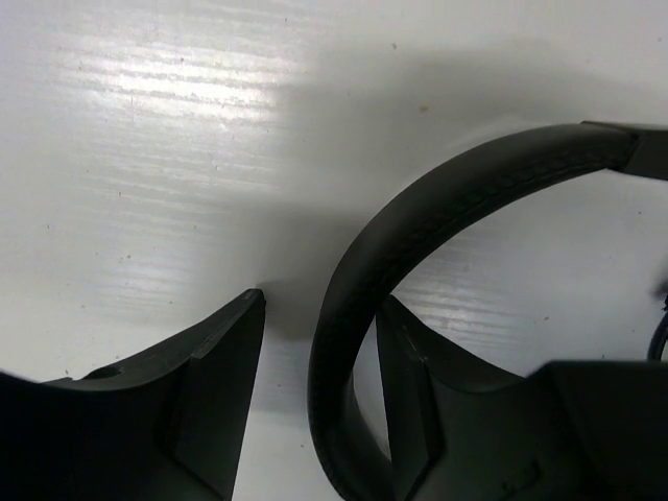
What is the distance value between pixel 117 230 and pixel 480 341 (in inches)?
5.50

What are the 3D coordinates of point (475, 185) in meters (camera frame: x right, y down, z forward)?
(0.037, -0.018, 0.106)

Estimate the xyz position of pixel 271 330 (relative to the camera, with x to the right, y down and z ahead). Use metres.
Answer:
(-0.023, 0.029, 0.155)

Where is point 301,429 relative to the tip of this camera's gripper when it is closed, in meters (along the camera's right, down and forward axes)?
(-0.008, 0.056, 0.020)

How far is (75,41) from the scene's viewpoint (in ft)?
0.40

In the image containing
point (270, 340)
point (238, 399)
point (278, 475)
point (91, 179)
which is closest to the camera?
point (238, 399)

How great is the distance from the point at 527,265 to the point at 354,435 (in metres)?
0.09

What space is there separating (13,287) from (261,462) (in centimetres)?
11.8

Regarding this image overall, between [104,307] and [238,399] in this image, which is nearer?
[238,399]

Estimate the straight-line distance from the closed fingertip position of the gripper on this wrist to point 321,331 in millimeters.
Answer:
26

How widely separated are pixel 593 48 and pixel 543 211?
0.173 ft

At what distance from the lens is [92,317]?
150 mm

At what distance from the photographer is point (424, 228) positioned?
0.361 ft

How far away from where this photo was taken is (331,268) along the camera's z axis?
147mm

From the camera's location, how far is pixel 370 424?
0.17 meters

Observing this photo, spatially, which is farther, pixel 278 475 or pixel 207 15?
pixel 278 475

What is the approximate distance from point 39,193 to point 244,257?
71mm

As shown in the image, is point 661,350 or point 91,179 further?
point 661,350

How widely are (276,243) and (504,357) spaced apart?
101 mm

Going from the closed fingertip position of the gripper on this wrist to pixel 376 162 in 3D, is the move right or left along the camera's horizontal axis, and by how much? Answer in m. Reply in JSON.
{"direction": "right", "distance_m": 0.020}

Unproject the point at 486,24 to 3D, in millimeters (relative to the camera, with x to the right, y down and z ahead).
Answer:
(47, -70, 124)

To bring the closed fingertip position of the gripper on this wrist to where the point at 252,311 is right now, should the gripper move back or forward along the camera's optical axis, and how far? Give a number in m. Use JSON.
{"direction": "back", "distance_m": 0.019}

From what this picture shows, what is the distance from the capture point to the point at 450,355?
0.09 metres

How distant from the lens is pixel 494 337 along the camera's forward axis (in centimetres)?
15.9

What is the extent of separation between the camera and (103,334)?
152mm

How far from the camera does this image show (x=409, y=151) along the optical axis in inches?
5.33

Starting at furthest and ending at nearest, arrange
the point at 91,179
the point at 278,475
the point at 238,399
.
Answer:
1. the point at 278,475
2. the point at 91,179
3. the point at 238,399
